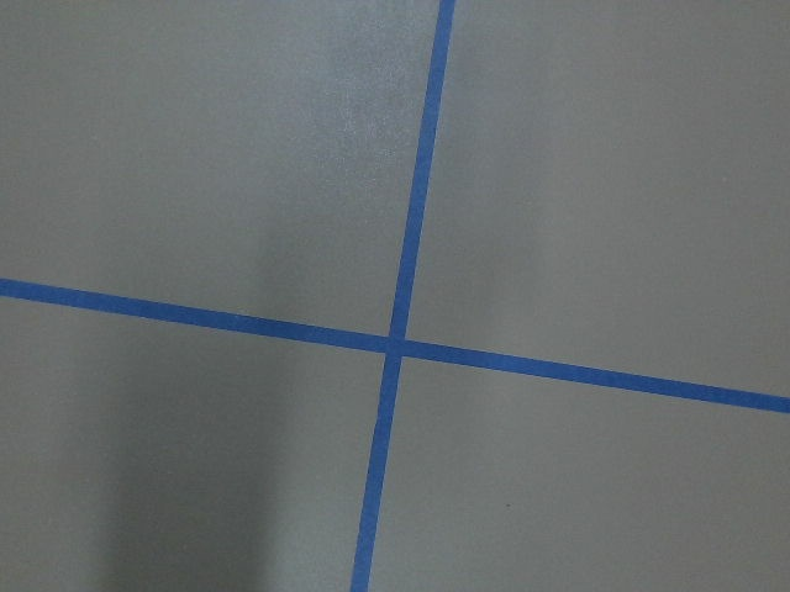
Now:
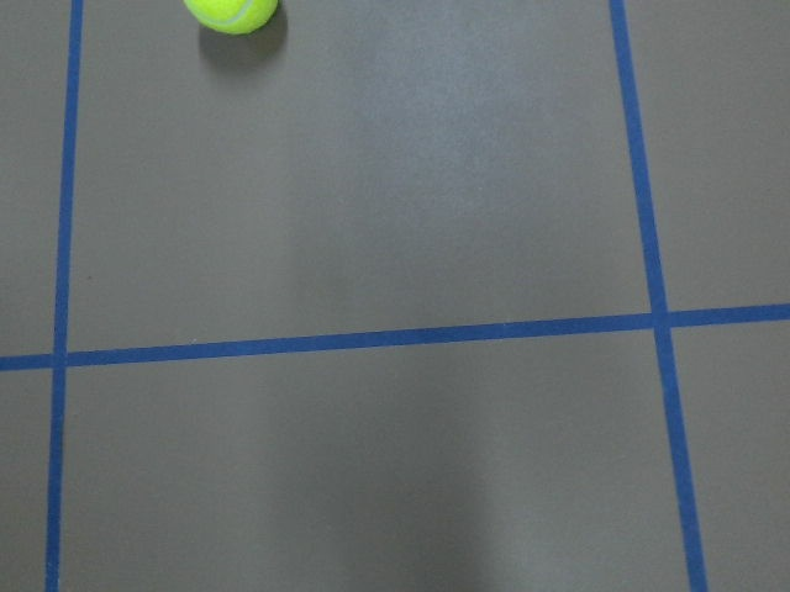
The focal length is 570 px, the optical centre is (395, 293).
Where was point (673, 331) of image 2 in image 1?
[405, 360]
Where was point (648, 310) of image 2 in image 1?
[385, 333]
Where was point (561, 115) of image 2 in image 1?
[357, 110]
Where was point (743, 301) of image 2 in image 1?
[478, 346]
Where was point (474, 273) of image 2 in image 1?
[219, 251]
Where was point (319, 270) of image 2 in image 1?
[44, 204]
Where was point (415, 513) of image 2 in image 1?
[80, 496]
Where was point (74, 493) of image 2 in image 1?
out of view
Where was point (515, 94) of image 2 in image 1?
[317, 74]
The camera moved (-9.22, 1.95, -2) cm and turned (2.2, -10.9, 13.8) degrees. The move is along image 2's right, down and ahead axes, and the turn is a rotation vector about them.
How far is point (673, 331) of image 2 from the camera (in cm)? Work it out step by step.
Same point in image 1: (405, 360)
Lens distortion: small
With the camera's turn undone = (405, 360) rotated by (-2.2, 10.9, -13.8) degrees = (534, 366)
Shift in x = 534 − 673 = -139 px
Pixels from centre = 534 − 395 = 139 px
Depth = (focal length × move right − pixels from centre × move ahead) ÷ shift = (570 × (-9.22) − 139 × (-2)) ÷ (-139) = (-5255.4 − (-278)) ÷ (-139) = -4977.4 ÷ (-139) = 35.8 cm
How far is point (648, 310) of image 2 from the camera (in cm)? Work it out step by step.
Same point in image 1: (385, 333)
Lens distortion: small
With the camera's turn undone = (385, 333) rotated by (-2.2, 10.9, -13.8) degrees = (506, 344)
Shift in x = 506 − 648 = -142 px
Pixels from centre = 506 − 395 = 111 px
Depth = (focal length × move right − pixels from centre × move ahead) ÷ shift = (570 × (-9.22) − 111 × (-2)) ÷ (-142) = (-5255.4 − (-222)) ÷ (-142) = -5033.4 ÷ (-142) = 35.4 cm
